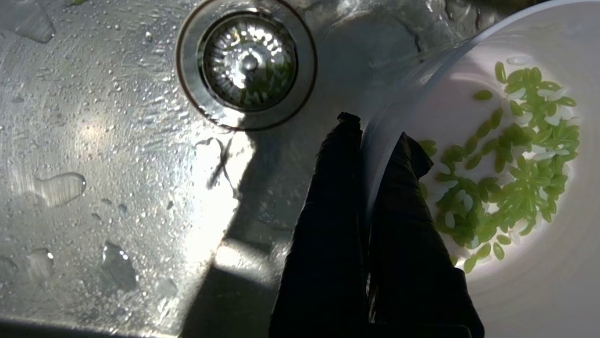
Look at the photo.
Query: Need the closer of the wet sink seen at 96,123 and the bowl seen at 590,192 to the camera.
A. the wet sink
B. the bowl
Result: B. the bowl
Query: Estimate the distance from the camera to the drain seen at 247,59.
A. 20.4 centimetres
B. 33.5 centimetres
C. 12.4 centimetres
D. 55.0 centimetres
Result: B. 33.5 centimetres
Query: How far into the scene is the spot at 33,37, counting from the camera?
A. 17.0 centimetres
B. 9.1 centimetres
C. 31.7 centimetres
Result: C. 31.7 centimetres
